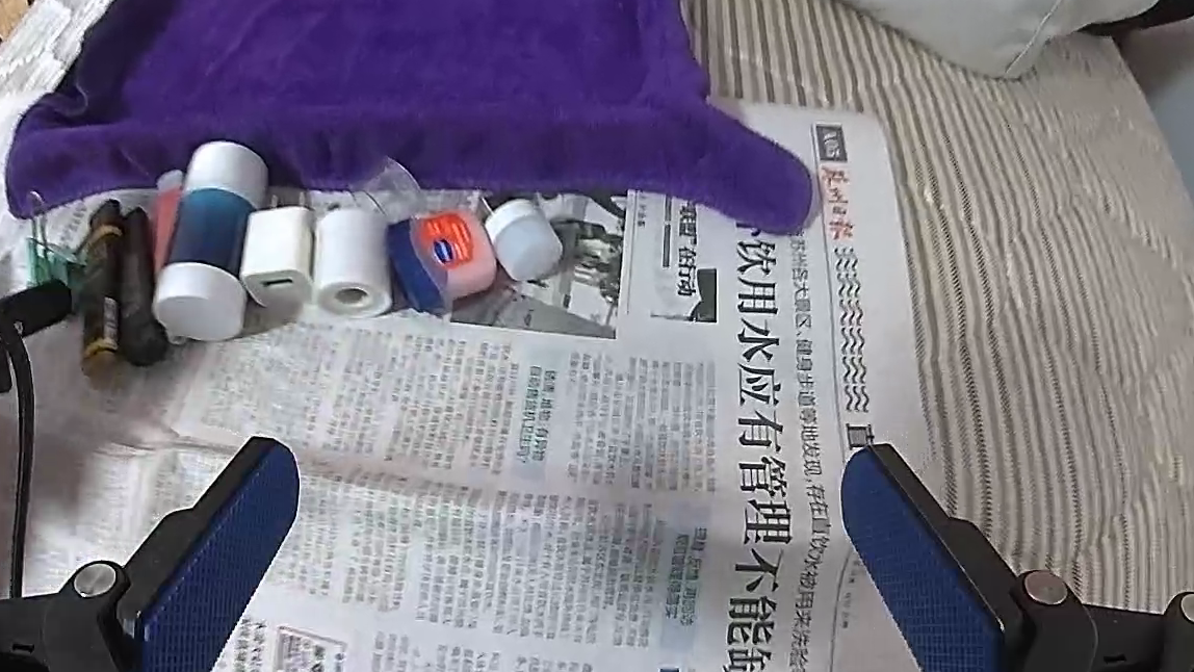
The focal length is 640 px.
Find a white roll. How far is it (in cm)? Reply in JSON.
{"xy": [353, 269], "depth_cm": 21.4}
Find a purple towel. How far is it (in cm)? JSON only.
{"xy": [474, 34], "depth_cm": 30.7}
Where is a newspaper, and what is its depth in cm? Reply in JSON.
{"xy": [567, 636], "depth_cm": 17.0}
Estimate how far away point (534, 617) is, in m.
0.173
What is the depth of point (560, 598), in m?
0.176
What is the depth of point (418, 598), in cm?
17.5
